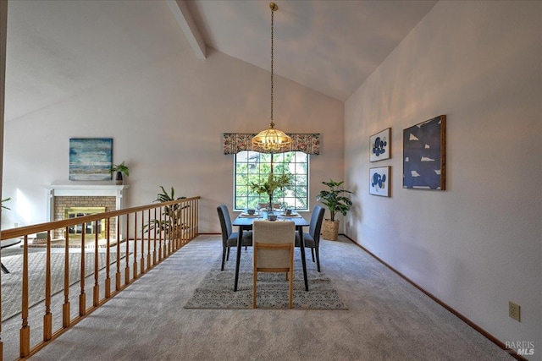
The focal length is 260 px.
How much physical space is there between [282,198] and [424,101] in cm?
351

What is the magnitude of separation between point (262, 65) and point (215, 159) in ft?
7.24

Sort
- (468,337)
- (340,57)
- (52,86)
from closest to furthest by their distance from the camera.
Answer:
1. (468,337)
2. (340,57)
3. (52,86)

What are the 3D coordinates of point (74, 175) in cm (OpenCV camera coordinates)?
(-422, -11, 549)

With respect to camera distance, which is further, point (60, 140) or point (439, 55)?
point (60, 140)

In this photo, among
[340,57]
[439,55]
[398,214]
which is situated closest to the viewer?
[439,55]

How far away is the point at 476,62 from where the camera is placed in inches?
82.4

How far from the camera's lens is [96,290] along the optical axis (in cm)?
239

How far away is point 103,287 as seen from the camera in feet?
9.39

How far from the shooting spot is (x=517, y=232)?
176 cm

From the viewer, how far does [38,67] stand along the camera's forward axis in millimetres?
4352

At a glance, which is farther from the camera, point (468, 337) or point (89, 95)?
point (89, 95)

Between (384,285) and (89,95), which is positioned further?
(89,95)

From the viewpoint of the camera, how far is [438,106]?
2549mm

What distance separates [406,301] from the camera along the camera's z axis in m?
2.54

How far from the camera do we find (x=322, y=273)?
326 cm

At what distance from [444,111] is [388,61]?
4.86 feet

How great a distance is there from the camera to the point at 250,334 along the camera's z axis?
6.60 ft

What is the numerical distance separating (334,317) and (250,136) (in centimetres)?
399

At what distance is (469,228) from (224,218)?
255cm

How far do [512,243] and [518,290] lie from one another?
31 centimetres

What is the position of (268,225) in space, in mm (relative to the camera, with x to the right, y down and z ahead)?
(-28, 430, 2453)

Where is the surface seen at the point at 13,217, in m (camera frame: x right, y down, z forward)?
(-5.47, 0.79, 5.46)
